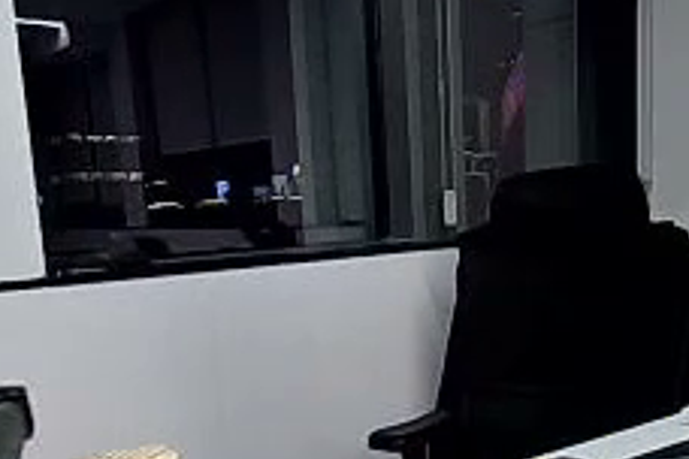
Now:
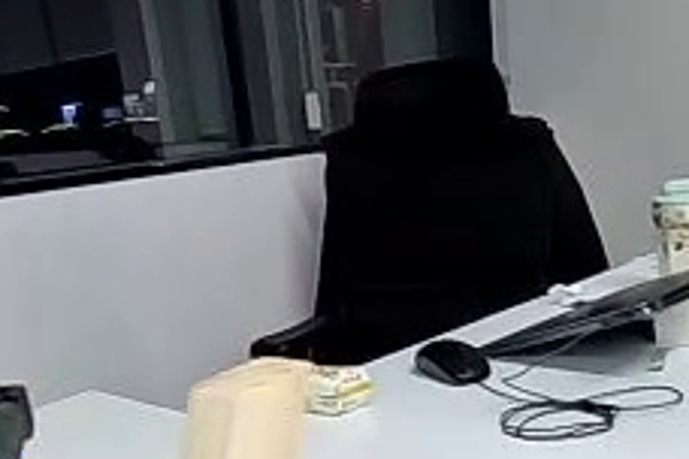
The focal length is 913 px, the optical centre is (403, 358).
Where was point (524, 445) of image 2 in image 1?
out of view
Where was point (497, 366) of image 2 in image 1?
out of view
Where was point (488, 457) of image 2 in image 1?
out of view
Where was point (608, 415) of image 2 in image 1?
out of view
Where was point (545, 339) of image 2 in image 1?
out of view
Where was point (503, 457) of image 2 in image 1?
out of view
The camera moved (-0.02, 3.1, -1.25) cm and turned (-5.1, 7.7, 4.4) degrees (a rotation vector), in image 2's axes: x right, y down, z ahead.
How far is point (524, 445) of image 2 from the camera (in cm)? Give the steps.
Match in image 1: out of view, so can't triangulate
Depth ~ 79.0 cm
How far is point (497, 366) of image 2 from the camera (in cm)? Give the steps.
Match in image 1: out of view, so can't triangulate
Depth ~ 101.3 cm
